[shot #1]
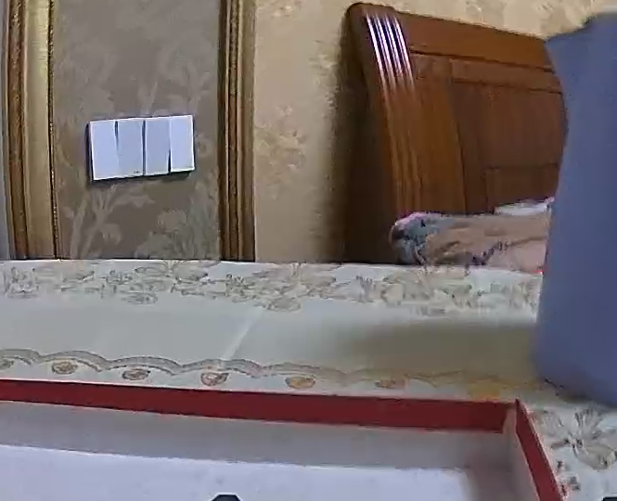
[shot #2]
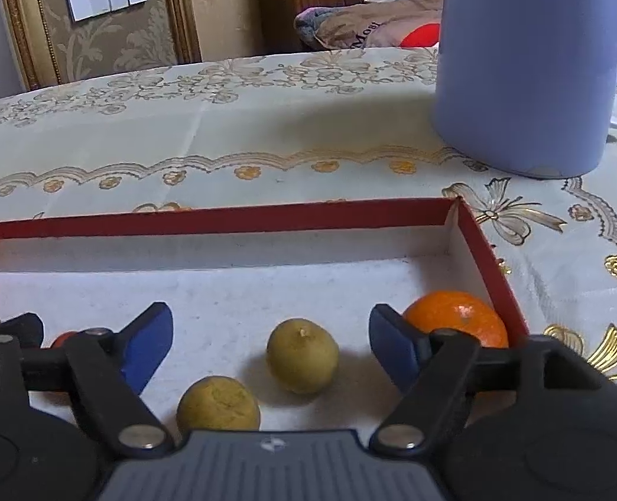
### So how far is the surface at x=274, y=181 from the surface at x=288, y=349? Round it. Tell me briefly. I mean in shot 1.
Around 3 ft.

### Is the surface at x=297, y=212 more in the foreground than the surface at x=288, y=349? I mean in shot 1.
no

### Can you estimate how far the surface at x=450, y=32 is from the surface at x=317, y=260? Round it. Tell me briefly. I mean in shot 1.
Best guess: 2 ft.

